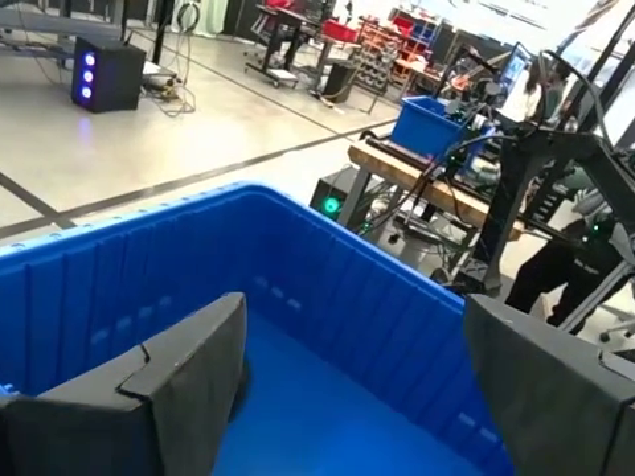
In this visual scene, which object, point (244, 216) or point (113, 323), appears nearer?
point (113, 323)

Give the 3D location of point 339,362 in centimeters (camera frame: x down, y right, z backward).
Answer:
(18.5, 3.2, -63.2)

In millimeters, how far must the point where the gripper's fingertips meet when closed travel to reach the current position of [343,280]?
488

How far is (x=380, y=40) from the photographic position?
5.446 meters

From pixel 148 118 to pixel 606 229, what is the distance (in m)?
3.308

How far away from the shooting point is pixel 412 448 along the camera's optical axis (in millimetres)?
558

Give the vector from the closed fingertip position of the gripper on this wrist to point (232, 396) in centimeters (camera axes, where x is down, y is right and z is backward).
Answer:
(1.5, -3.1, 1.5)

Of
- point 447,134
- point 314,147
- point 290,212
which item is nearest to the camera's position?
point 290,212

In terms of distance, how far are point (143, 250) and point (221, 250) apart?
0.470 ft

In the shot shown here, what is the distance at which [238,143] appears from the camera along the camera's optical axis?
3.710 metres

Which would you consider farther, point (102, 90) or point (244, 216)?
point (102, 90)

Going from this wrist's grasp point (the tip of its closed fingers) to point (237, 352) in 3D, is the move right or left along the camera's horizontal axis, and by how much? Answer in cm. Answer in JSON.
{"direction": "left", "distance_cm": 3.0}

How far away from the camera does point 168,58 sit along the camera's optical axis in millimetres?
4700

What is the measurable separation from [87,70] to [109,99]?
24.7cm

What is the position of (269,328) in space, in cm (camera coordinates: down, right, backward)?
(14.1, -7.5, -66.6)

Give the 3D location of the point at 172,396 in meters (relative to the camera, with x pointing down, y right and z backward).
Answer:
(0.024, -0.022, -0.066)

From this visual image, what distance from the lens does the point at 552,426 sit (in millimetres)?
71

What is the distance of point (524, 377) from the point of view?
0.079 meters

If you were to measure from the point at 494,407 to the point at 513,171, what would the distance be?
675mm

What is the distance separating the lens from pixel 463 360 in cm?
53.1

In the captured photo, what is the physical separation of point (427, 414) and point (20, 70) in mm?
4178

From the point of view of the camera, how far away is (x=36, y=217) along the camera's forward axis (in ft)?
6.819

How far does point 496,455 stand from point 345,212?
1523 millimetres

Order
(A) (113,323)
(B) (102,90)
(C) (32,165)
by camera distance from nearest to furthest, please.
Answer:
(A) (113,323), (C) (32,165), (B) (102,90)

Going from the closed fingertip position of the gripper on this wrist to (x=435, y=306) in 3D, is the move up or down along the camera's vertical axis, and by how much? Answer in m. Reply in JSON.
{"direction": "down", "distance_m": 0.066}

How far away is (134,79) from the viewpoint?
135.23 inches

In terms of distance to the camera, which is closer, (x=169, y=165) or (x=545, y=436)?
(x=545, y=436)
